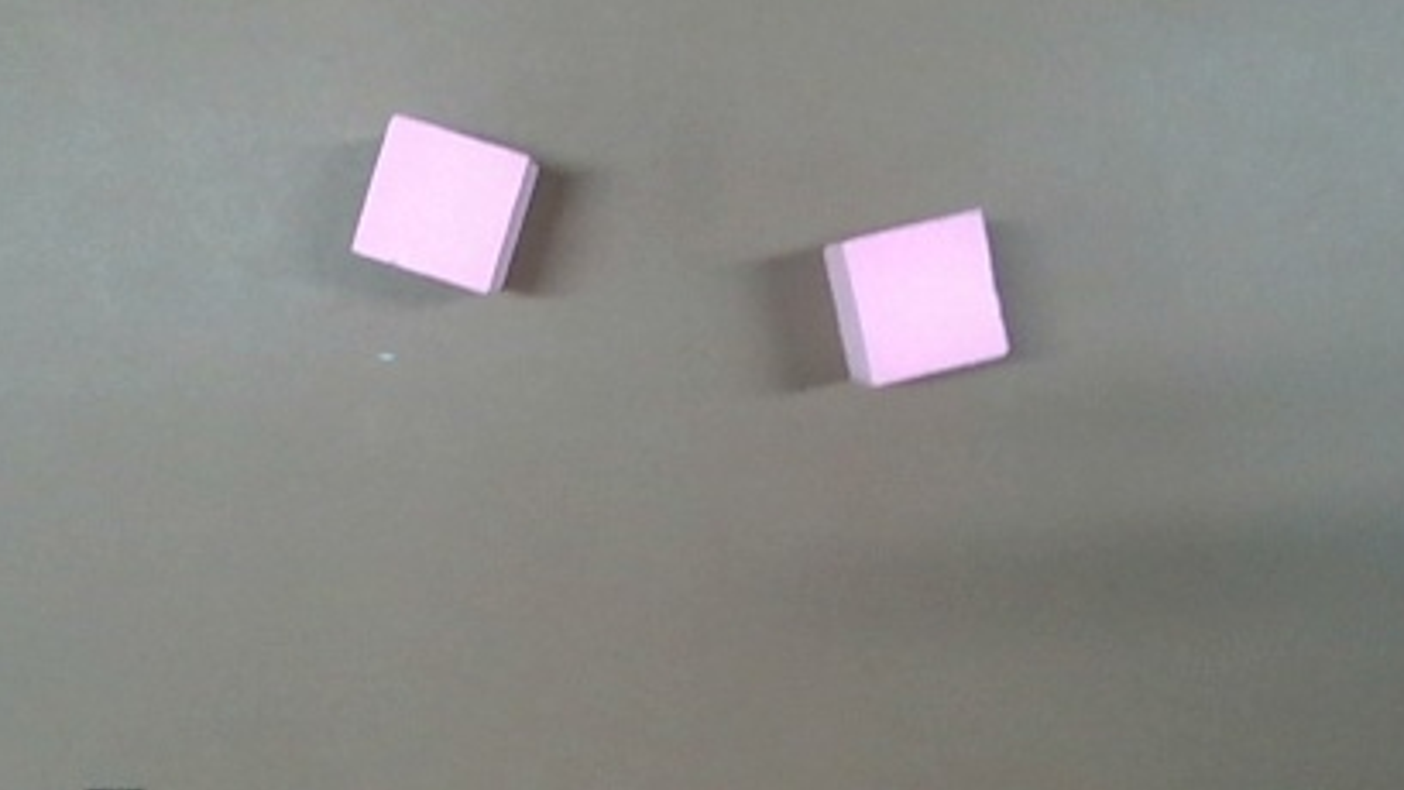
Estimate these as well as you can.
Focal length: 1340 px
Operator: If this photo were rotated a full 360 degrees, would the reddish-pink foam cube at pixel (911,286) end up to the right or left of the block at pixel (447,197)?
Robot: right
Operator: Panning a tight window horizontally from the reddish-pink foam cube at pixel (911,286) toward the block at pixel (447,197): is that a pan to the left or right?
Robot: left
